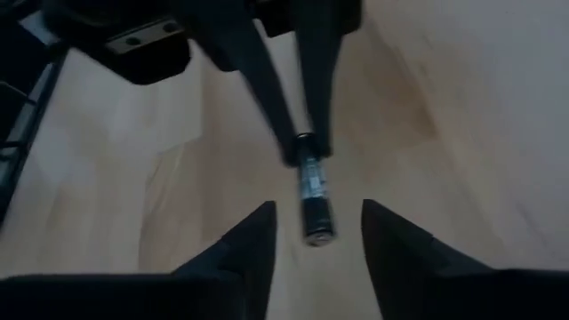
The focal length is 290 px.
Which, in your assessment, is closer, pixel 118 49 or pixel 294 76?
pixel 118 49

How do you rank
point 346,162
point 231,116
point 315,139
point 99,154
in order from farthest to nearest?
point 99,154 → point 231,116 → point 346,162 → point 315,139

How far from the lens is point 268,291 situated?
0.086m

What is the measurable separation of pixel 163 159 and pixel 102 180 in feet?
0.185

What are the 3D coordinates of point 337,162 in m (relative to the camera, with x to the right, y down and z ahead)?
(0.028, 0.000, 0.160)

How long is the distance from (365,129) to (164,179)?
0.137 m

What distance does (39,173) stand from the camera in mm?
257

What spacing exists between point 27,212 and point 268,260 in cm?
25.7

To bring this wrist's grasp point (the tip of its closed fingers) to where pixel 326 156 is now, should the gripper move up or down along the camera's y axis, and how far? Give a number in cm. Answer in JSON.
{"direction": "up", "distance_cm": 2.0}

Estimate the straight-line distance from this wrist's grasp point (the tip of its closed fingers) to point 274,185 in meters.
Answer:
0.060

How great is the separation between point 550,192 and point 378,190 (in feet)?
0.226

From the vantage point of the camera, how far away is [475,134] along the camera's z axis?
0.463 ft

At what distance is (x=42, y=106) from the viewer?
31.5 cm

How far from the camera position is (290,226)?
15.1 cm

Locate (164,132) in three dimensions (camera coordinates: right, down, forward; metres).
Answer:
(-0.095, -0.023, 0.224)

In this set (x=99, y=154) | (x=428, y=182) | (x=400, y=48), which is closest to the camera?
(x=428, y=182)

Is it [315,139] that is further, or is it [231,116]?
[231,116]

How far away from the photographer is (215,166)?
188 mm

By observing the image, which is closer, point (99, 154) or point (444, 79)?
point (444, 79)

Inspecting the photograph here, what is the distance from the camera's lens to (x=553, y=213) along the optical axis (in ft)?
0.378

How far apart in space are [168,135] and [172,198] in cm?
5.7

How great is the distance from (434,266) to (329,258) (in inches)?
3.20

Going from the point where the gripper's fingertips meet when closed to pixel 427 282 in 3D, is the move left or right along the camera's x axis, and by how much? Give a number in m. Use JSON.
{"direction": "right", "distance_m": 0.020}

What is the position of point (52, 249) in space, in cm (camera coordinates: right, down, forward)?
(-16.7, 6.3, 20.4)

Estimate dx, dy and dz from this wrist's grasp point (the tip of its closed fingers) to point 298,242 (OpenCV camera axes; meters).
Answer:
(-0.005, 0.022, 0.036)

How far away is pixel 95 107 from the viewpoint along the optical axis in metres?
0.279

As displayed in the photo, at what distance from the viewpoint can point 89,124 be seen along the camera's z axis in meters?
0.267
